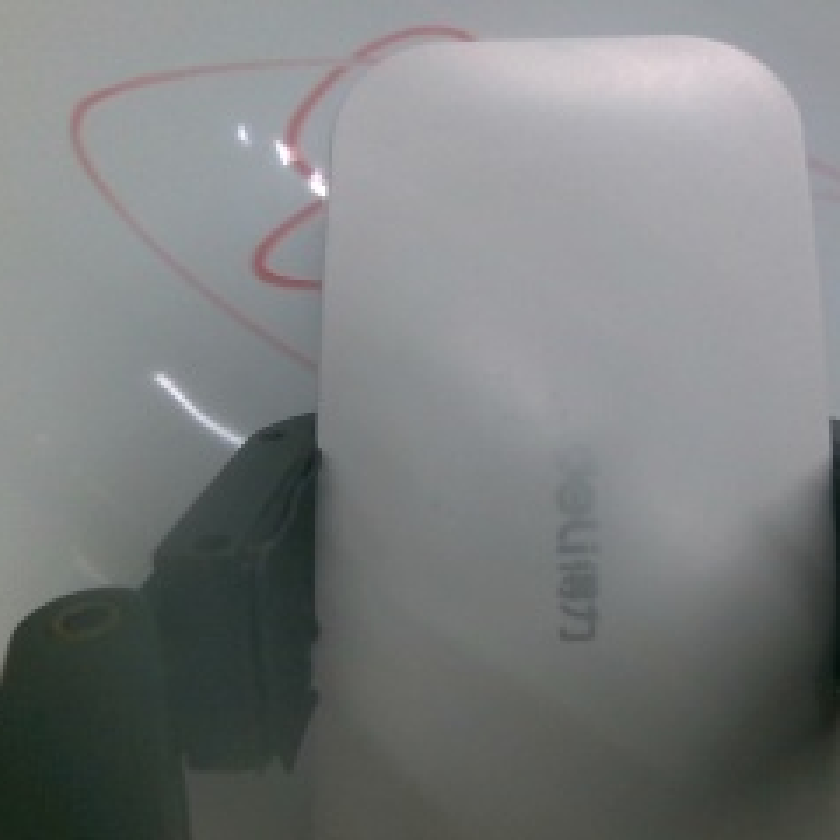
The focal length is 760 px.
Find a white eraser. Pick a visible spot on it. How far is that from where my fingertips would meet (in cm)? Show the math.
Where the fingertips would meet: at (552, 463), depth ~ 11.2 cm
White eraser: at (572, 666), depth ~ 8.4 cm
Forward = object depth - fingertip depth = 8.4 - 11.2 = -2.8 cm
Right of the fingertips ~ 0.0 cm
Down from the fingertips ~ 2.1 cm
Distance = sqrt(forward**2 + right**2 + down**2) = sqrt((-2.8)**2 + 0.0**2 + 2.1**2) = 3.5 cm
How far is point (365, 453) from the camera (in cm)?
8.7
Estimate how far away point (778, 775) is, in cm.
8.4
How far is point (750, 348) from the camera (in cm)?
8.8
